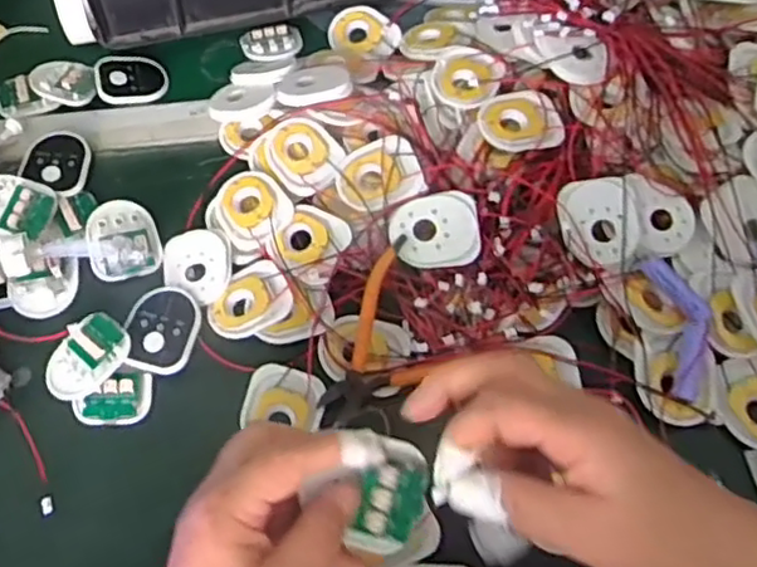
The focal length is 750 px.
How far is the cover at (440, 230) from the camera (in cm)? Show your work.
Opposite edges: (387, 230), (480, 230)
Real span ≈ 6.2 cm
Apparent span = 480 - 387 = 93 px
Depth = focal length * real span / apparent span = 750 * 6.2 / 93 = 50.0 cm
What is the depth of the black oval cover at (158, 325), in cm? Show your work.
Opposite edges: (162, 286), (162, 375)
Real span ≈ 5.9 cm
Apparent span = 375 - 286 = 89 px
Depth = focal length * real span / apparent span = 750 * 5.9 / 89 = 49.7 cm
